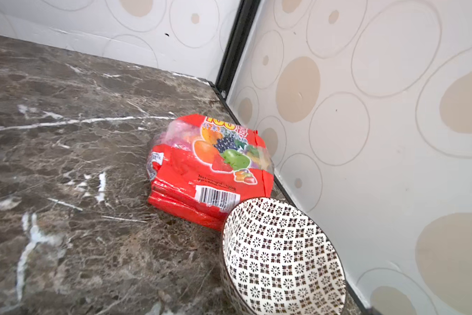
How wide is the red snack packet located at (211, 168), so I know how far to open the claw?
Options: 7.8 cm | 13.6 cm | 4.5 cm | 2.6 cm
13.6 cm
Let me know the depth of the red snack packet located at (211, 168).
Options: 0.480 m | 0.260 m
0.260 m
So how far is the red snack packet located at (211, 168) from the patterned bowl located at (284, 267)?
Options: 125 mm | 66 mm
125 mm
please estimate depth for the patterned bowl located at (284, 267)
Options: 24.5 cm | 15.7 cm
24.5 cm
